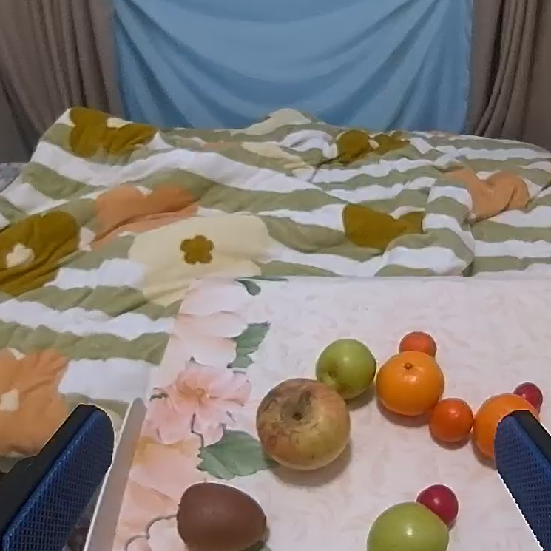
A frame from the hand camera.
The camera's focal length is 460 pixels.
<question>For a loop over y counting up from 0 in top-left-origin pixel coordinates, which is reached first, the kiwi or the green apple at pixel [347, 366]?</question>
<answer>The green apple</answer>
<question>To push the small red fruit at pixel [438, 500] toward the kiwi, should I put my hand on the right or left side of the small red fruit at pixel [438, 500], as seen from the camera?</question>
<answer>Right</answer>
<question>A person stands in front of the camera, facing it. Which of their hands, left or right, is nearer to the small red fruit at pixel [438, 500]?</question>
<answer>Left</answer>
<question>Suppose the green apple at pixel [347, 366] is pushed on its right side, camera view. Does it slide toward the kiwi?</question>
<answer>Yes</answer>
